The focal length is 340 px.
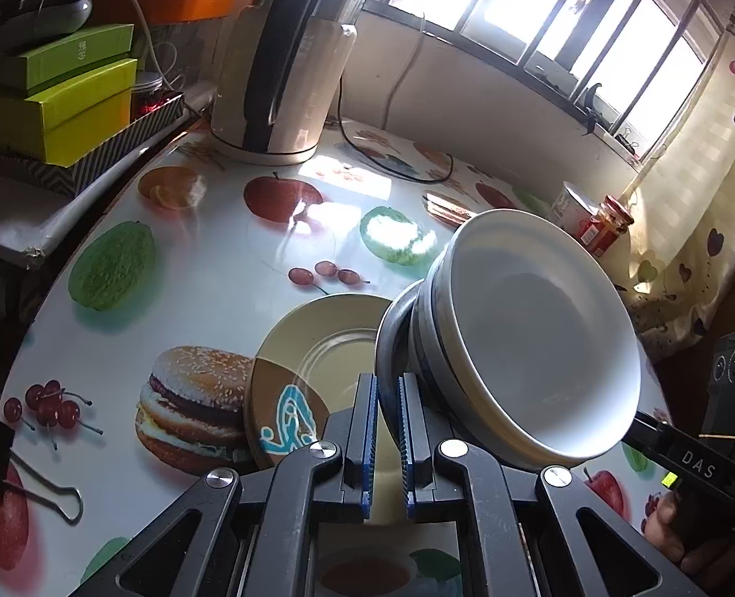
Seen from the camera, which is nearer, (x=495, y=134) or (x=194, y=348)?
(x=194, y=348)

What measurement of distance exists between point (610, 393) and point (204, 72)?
715mm

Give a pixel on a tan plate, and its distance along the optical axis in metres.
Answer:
(323, 347), 0.202 metres

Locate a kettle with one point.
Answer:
(285, 69)

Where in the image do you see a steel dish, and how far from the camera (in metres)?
[391, 336], 0.130 metres

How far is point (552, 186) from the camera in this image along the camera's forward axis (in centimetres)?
64.3

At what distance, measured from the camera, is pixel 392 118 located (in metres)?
0.567

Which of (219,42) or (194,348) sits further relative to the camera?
(219,42)

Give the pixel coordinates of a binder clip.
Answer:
(56, 499)

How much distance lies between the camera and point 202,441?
16.3cm

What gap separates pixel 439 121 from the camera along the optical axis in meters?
0.565

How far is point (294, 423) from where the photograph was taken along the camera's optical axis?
0.538ft

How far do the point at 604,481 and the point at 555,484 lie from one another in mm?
292

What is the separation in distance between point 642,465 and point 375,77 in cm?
72.0

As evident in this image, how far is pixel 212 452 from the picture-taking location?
0.528 feet

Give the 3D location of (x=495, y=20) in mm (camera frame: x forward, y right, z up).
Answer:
(456, 243, 553)

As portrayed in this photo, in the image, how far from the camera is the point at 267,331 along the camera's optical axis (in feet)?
0.735

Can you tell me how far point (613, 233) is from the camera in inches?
16.65

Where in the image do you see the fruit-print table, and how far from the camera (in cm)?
(214, 282), 23.1 cm

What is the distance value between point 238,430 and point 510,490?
0.159 metres

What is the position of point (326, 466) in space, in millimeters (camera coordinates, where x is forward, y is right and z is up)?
(72, -10, -40)

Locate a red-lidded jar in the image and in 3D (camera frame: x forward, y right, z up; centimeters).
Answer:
(606, 225), at (42.3, 37.8, 11.8)

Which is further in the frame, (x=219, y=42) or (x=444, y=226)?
(x=219, y=42)
